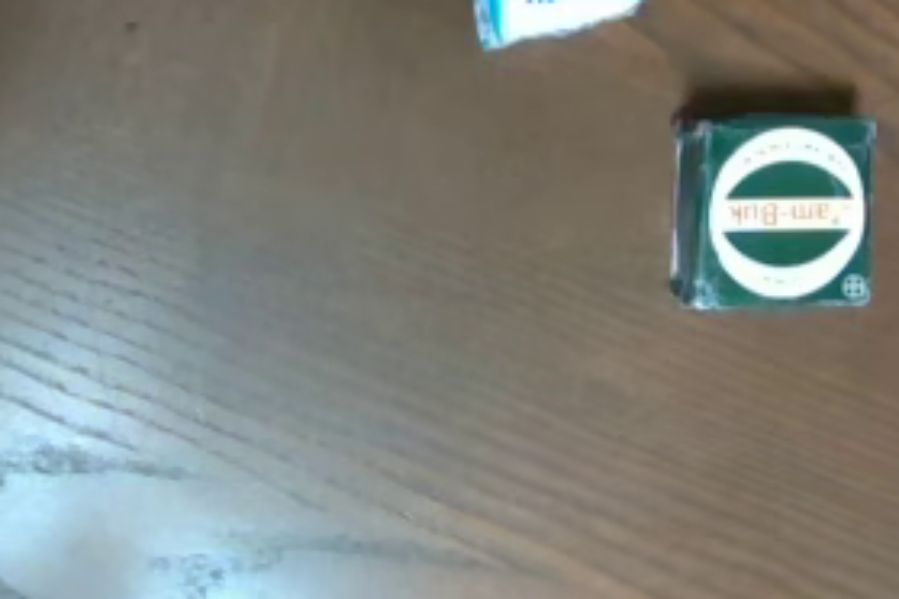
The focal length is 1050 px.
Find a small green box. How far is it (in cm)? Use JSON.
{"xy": [774, 172], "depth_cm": 34.2}
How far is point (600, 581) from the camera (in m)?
0.368
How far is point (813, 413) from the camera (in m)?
0.379
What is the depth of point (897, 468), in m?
0.386
